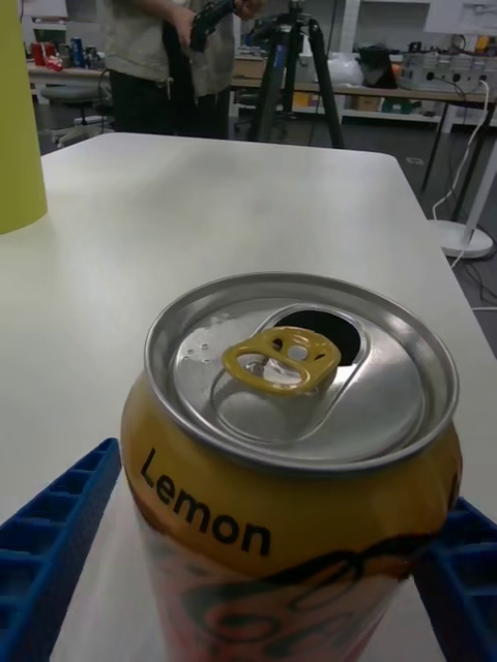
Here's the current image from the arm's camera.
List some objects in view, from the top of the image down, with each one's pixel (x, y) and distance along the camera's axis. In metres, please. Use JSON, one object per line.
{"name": "blue can", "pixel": [77, 47], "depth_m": 2.183}
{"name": "red can", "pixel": [49, 47], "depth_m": 2.194}
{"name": "red can", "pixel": [36, 48], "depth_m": 2.188}
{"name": "clear plastic bag", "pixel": [344, 68], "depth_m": 2.232}
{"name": "gray electronic equipment box", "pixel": [433, 70], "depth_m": 2.111}
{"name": "black tripod", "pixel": [278, 84], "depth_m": 1.314}
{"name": "gray stool", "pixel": [83, 98], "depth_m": 2.470}
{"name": "white round stand base", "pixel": [450, 234], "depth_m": 2.375}

